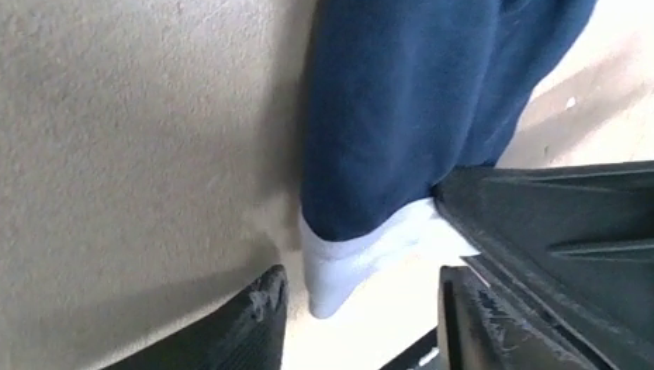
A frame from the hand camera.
> What's the front-to-back distance from the point at <208, 135> to the point at <331, 287>, relative to the camera? [millimetres] Just the number.
45
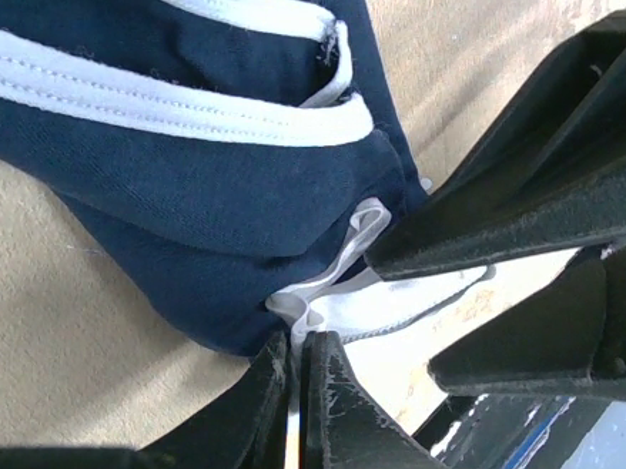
> What's the front-to-back distance from the point at <220, 243> to the point at <411, 431>, relative to the camera? [millimetres] Just the number.
110
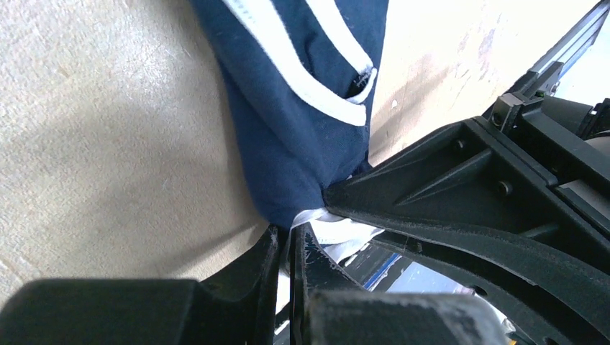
> What's the front-to-back distance from the point at <52, 149> to the point at <358, 34>, relative to the camera? [millimetres] Just the number.
55
